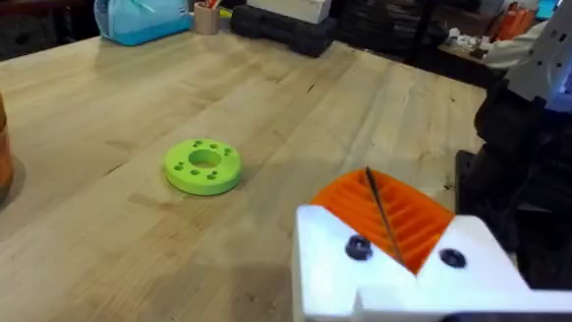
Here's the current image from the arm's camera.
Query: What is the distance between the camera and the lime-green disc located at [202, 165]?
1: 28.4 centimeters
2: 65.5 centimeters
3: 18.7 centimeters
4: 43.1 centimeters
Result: 4
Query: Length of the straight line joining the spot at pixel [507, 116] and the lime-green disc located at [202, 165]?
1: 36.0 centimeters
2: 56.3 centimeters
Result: 1
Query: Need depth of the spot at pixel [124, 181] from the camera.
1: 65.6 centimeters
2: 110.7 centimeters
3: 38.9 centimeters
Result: 3
